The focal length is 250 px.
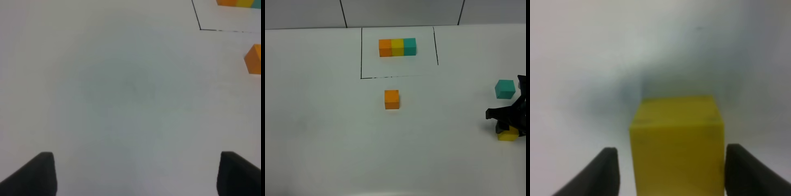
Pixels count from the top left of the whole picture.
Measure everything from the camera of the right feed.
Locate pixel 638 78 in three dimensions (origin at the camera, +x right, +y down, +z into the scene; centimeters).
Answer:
(-1.3, -1.1, 13.5)

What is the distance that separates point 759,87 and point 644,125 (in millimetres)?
65

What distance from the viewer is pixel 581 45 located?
0.131 m

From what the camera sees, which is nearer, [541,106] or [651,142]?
[651,142]

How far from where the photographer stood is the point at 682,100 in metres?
0.134

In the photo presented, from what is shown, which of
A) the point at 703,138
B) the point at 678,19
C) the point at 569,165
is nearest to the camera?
the point at 703,138

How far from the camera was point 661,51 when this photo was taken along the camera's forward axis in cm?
13.0

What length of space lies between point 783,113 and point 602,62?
100mm

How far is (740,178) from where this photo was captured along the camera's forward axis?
99 mm

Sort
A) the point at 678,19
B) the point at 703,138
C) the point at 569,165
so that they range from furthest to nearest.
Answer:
the point at 569,165 → the point at 678,19 → the point at 703,138

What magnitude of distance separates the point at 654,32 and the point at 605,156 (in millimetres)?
65

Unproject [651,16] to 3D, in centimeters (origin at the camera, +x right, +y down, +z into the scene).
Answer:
(-0.5, -4.1, 12.5)

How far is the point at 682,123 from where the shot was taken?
102mm

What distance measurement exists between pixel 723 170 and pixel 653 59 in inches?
2.54

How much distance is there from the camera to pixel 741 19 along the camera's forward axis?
0.120 m

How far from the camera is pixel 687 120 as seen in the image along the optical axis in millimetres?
105

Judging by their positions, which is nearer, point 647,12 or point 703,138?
point 703,138

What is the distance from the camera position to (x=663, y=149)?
0.338 ft

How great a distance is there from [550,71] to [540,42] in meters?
0.016

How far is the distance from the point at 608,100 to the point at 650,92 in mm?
24

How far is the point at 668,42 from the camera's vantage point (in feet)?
0.419

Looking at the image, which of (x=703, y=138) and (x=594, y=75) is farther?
(x=594, y=75)

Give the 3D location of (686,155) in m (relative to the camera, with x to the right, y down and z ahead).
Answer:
(0.011, 0.024, 0.103)
